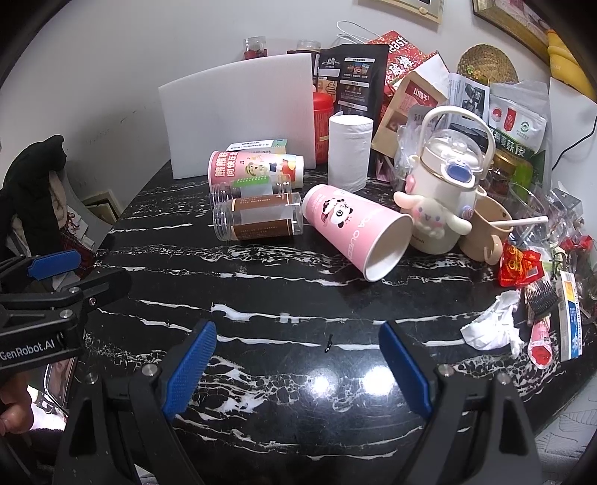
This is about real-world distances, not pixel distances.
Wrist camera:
Euclidean distance the point at <137, 225> to the point at <468, 330>	585 millimeters
camera range to the point at <385, 279>	276 millimeters
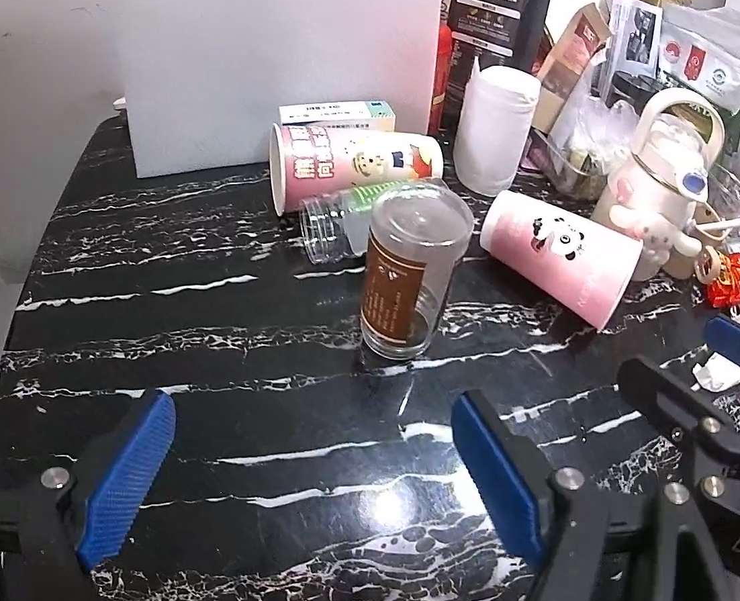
Euclidean distance the point at <603, 414> to the point at <311, 333>	249 millimeters
camera range to the point at <145, 568>	191 millimeters
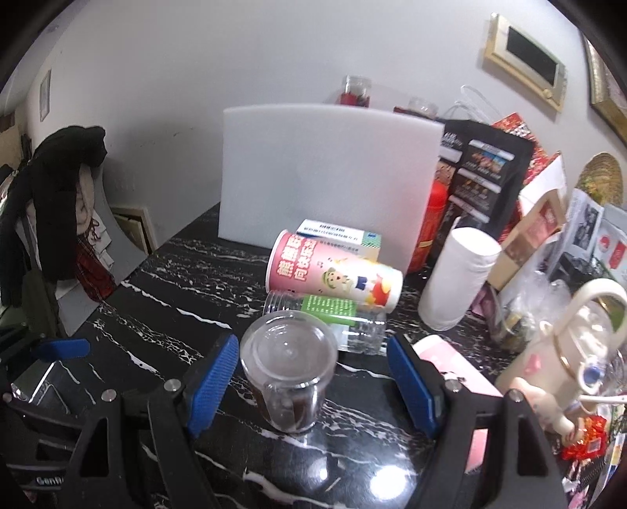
Euclidean distance the point at <357, 293> to the point at <398, 212>	133 millimeters
camera range to the point at <199, 390>	74 millimeters
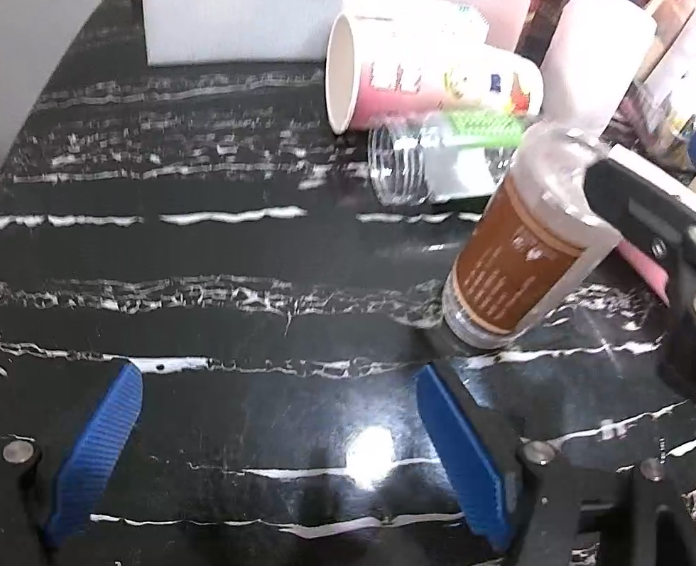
Euclidean distance the point at <436, 499> to the point at <39, 198>	324 millimeters
camera range to the point at <39, 198>	255 millimeters
